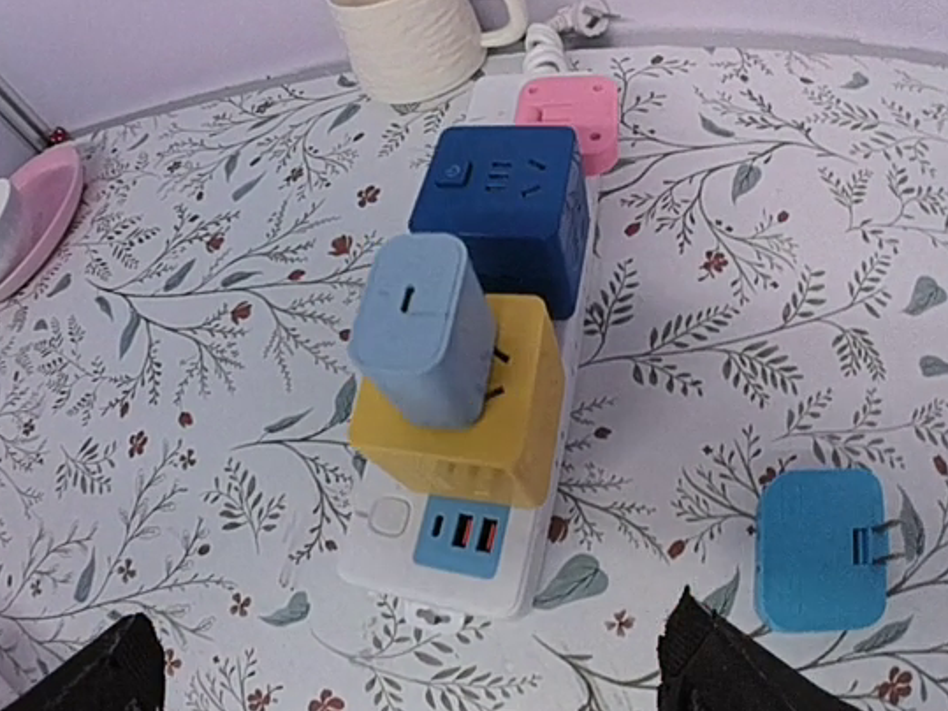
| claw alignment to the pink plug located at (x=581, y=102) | 91 mm to the right, then 79 mm up. |
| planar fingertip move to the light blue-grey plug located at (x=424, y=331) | 4 mm to the right, then 26 mm up. |
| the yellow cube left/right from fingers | 25 mm to the right. |
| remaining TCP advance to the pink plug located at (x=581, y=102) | 250 mm. |
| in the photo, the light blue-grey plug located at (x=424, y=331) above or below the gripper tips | Above. |
